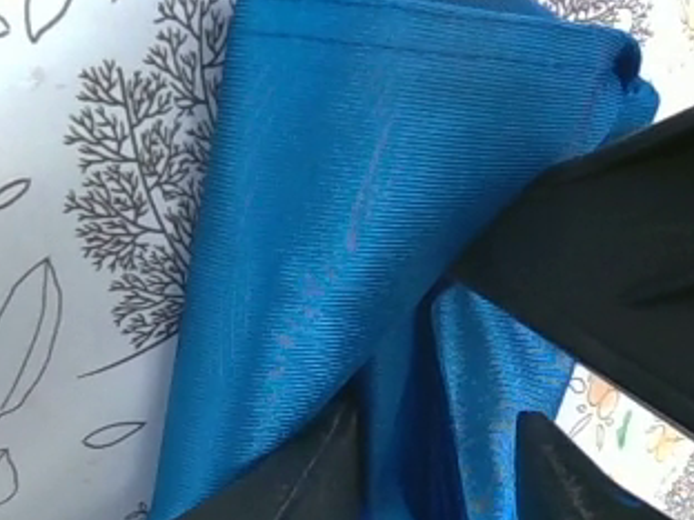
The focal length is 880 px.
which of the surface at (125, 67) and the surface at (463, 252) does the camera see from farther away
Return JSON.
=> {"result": "surface at (463, 252)"}
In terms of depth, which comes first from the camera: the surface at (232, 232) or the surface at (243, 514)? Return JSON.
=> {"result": "surface at (243, 514)"}
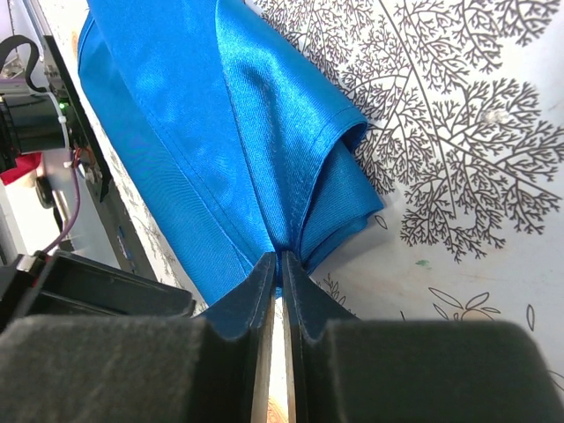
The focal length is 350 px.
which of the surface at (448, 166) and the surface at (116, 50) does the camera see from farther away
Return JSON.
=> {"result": "surface at (116, 50)"}
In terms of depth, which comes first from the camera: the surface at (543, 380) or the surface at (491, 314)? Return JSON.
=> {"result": "surface at (543, 380)"}
